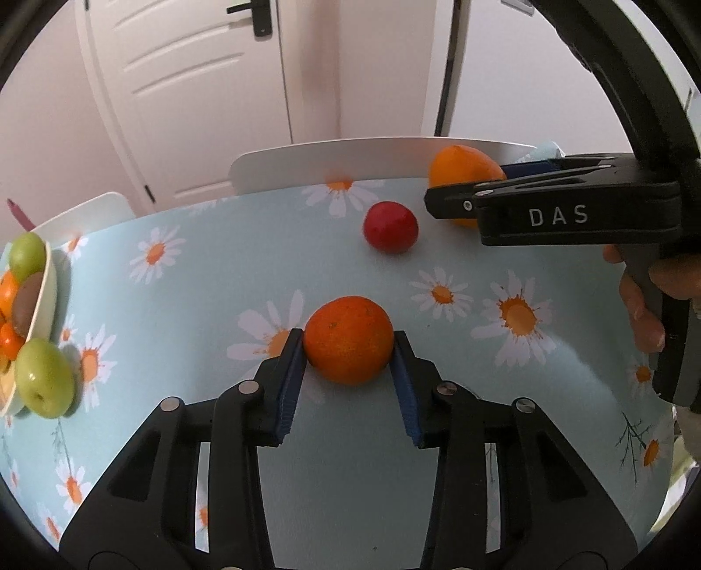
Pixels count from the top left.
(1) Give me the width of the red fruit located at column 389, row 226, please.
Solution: My estimate is 3.3 centimetres.
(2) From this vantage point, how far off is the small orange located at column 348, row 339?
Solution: It's about 9.9 centimetres away.
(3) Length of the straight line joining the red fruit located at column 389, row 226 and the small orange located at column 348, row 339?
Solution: Straight line: 7.3 centimetres.
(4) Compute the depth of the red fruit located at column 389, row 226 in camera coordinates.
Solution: The red fruit located at column 389, row 226 sits about 14.8 centimetres away.
